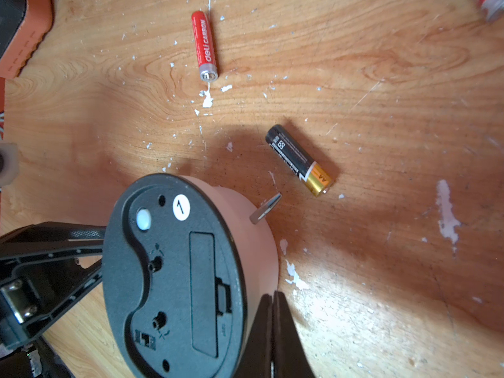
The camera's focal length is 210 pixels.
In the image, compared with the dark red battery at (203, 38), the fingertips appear lower.
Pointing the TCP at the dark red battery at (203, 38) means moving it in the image up.
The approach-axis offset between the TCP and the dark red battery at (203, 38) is 12.8 cm.
